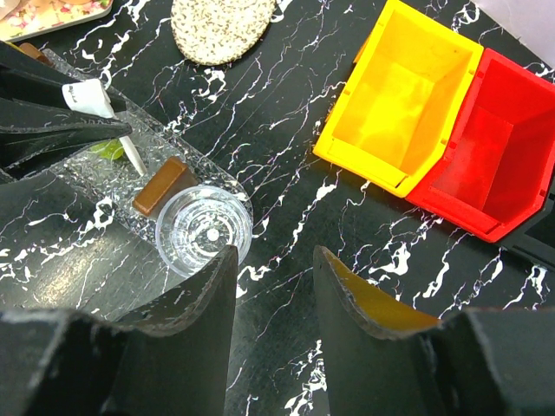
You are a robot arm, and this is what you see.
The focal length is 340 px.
Q1. Find the depth of the yellow bin at 386,133. Report lengths in mm. A rough figure will do.
A1. 428

Q2. For the yellow bin at 386,133, what's the left/right correction for the gripper, in mm? A rough figure will do. Count left as positive.
A2. -136

Q3. How big is the gap between the gripper tips and the red bin at 488,184, in mm? A rough figure will do.
A3. 397

